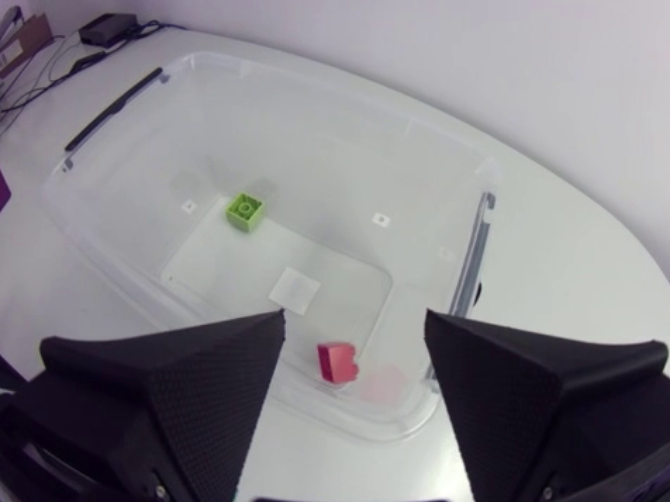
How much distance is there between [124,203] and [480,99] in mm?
514

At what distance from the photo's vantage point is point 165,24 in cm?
61.3

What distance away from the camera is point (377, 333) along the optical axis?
0.31 m

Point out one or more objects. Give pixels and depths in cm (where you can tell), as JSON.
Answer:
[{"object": "lime-green brick", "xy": [247, 210], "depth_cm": 34.7}, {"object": "clear plastic container", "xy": [345, 117]}, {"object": "pinkish-red duplo brick", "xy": [337, 363], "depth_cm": 25.2}]

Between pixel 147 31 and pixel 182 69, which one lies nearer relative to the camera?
pixel 182 69

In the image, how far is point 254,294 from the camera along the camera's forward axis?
31.7 centimetres

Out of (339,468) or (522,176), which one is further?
(522,176)

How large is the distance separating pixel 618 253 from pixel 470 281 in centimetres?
45.2

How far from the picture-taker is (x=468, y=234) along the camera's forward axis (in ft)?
0.61

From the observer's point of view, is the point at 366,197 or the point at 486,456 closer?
the point at 486,456

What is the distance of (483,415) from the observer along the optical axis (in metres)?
0.07

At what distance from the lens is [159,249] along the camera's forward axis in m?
0.33

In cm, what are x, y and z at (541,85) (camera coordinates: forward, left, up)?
(36.0, -30.6, 24.8)

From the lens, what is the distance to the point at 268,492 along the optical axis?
0.23 m

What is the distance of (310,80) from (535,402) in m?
0.23

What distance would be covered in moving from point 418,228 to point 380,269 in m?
0.09

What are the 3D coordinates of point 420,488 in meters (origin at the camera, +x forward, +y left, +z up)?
(0.234, -0.075, -0.228)

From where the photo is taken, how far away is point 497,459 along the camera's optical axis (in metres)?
0.06
